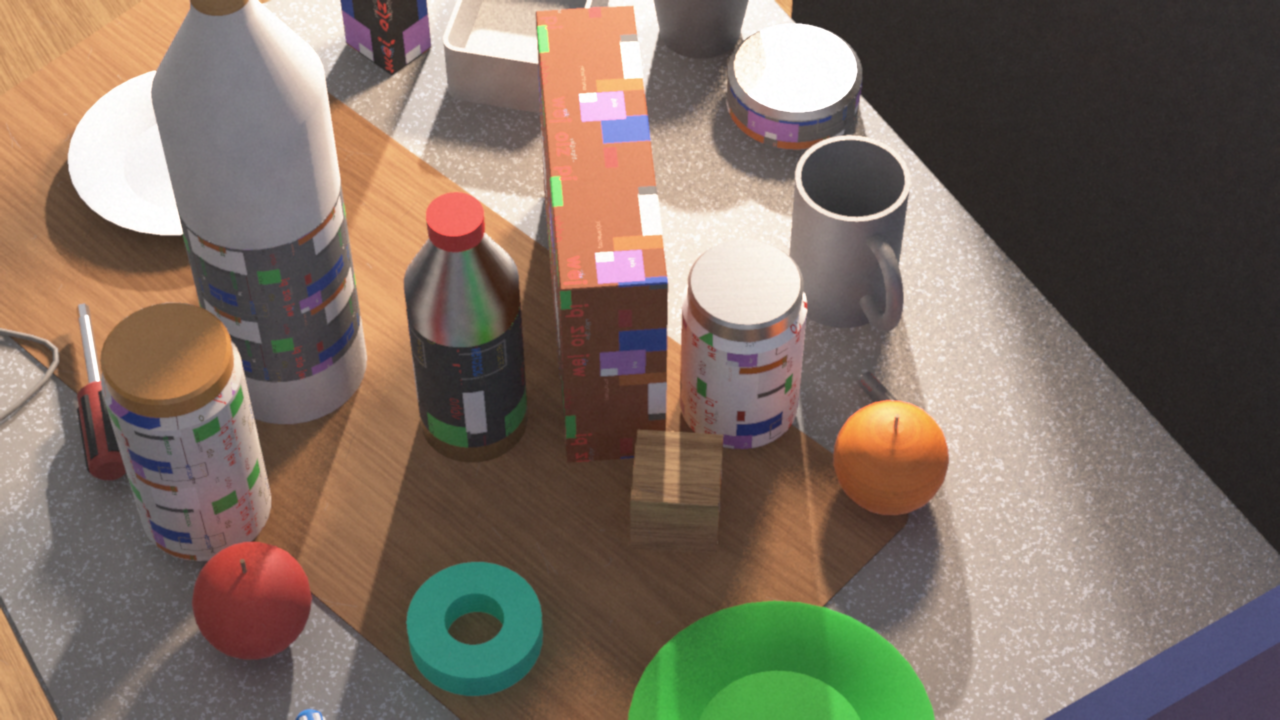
Operator: Please compare the can at pixel (793,86) and the box at pixel (602,231) and say which is nearer to the camera.
(1) the can
(2) the box
Robot: (2)
Operator: From where this photo was taken, how far away is the screwdriver at pixel (95,412)?
(1) 1.32 m
(2) 2.32 m
Robot: (1)
Operator: How far from the camera would you say the jar at pixel (185,429) is?
(1) 0.62 m
(2) 4.41 m
(3) 2.29 m
(4) 1.19 m
Robot: (4)
Operator: For this image, is the camera closer to the point at (955,178) or not, when compared with the point at (925,510)?
(1) No
(2) Yes
Robot: (1)
